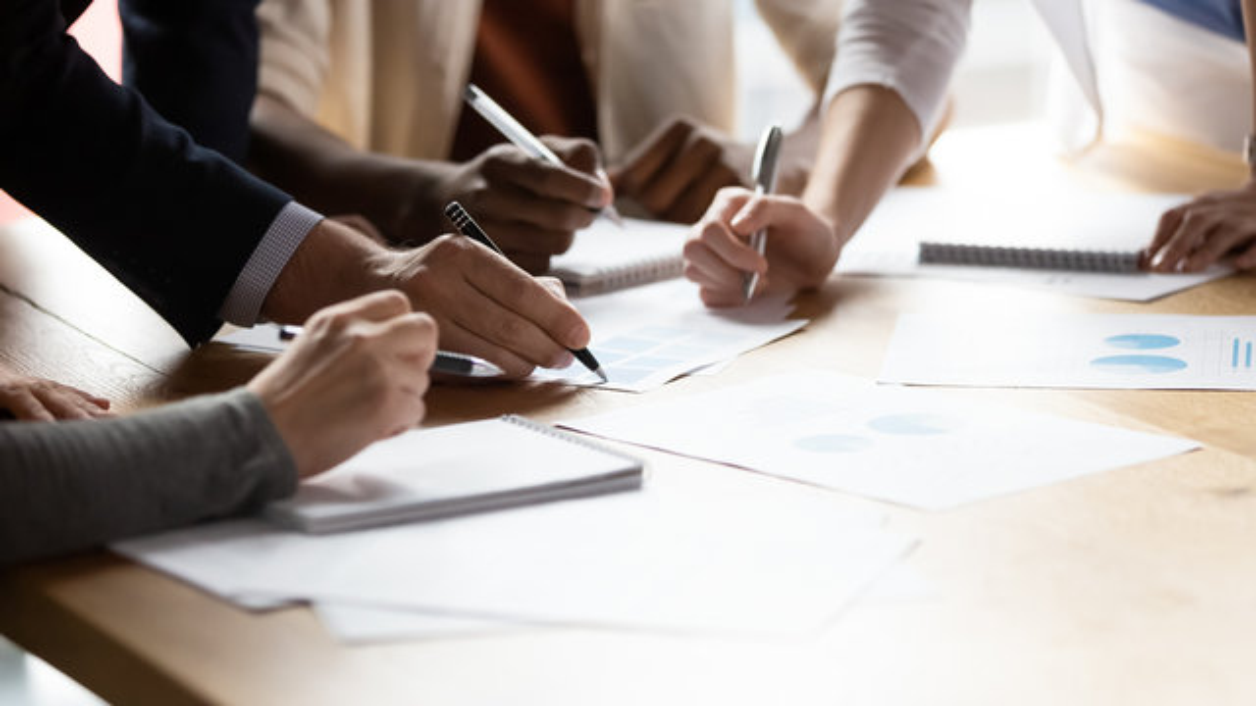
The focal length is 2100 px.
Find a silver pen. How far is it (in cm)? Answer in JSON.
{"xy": [760, 189], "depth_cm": 142.5}
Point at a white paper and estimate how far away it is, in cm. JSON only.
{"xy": [575, 561], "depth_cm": 88.2}
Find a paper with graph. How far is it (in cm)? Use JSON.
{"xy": [882, 436], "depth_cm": 104.4}
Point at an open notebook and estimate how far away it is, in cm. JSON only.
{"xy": [454, 475], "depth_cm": 96.3}
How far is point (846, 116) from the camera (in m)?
1.563
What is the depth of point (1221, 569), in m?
0.877
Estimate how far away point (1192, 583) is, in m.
0.865
